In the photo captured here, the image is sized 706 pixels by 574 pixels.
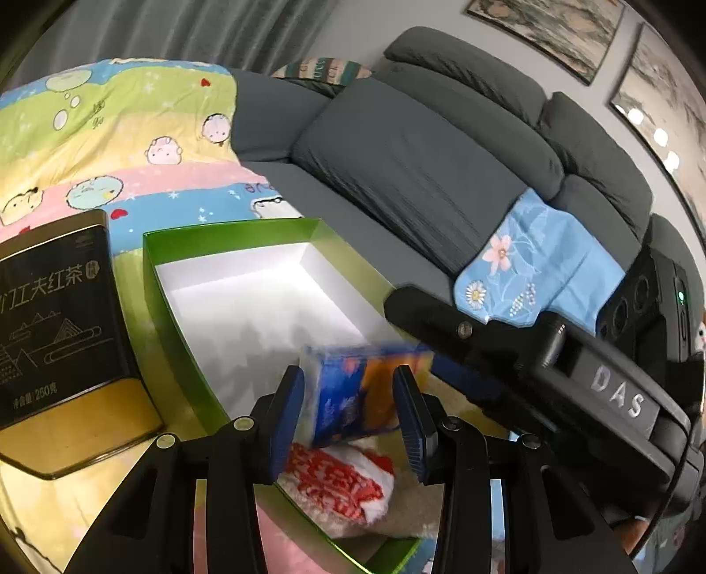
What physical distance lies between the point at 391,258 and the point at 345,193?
0.230 metres

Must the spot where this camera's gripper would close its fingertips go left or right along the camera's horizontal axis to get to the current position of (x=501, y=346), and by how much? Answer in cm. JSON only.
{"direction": "right", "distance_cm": 4.5}

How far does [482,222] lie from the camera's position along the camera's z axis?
1.756ft

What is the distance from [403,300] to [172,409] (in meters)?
0.174

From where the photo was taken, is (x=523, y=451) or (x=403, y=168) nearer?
(x=523, y=451)

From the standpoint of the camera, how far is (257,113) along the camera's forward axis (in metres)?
0.528

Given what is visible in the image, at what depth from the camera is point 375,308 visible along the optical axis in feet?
0.929

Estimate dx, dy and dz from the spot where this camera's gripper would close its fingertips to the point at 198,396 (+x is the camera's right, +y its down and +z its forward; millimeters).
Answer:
(-87, 20, 2)

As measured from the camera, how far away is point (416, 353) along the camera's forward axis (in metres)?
0.135

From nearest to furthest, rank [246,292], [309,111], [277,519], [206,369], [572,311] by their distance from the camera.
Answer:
[277,519], [206,369], [246,292], [572,311], [309,111]

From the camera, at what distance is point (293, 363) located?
0.235 m

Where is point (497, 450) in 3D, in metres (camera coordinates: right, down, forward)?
(0.044, 0.044, 0.063)

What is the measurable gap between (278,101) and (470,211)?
1.888ft

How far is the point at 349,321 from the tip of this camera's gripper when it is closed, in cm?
17.7

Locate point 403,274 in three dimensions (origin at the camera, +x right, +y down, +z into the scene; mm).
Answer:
(99, -50, 492)

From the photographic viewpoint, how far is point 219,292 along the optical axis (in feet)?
0.805

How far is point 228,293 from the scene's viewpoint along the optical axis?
25.1 centimetres

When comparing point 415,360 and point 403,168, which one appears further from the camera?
point 403,168

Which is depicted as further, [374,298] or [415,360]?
[374,298]

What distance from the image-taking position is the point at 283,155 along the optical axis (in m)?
0.667

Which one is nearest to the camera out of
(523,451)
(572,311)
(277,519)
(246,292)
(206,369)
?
(523,451)

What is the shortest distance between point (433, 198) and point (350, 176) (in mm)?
202

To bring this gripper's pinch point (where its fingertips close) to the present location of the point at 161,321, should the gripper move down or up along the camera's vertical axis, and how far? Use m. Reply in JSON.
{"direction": "up", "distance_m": 0.021}

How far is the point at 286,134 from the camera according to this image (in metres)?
0.633

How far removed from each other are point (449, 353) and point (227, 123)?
613mm

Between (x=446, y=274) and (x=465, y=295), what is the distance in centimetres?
7.5

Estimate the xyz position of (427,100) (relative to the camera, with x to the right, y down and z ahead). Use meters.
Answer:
(0.225, -0.581, 0.605)
